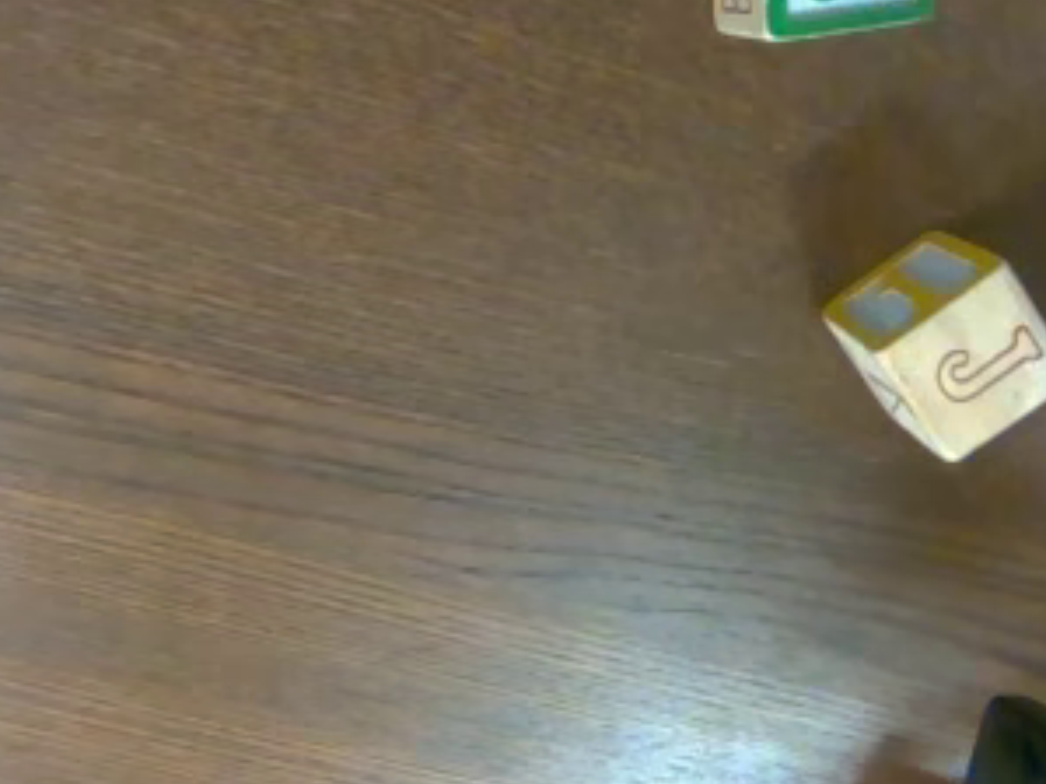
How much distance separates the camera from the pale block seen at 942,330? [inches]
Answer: Maybe 8.6 in.
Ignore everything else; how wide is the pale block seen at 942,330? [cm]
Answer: Around 3.3 cm across.
